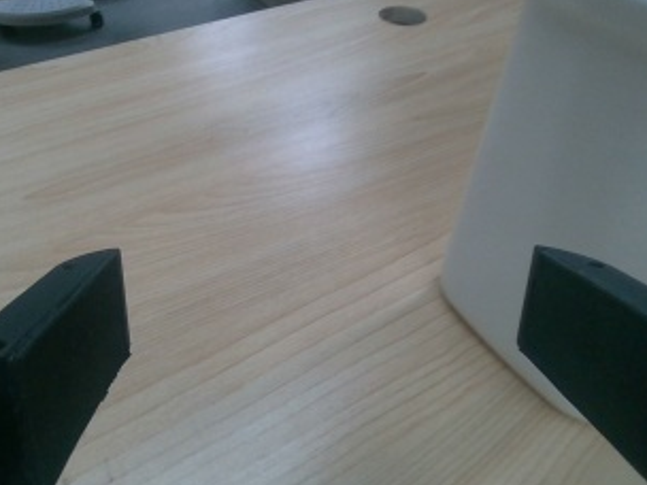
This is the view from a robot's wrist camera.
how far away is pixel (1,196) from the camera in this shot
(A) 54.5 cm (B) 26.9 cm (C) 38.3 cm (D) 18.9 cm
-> (B) 26.9 cm
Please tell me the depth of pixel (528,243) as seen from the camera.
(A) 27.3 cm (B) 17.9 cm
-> (B) 17.9 cm
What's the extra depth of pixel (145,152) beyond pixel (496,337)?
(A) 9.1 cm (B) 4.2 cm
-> (A) 9.1 cm
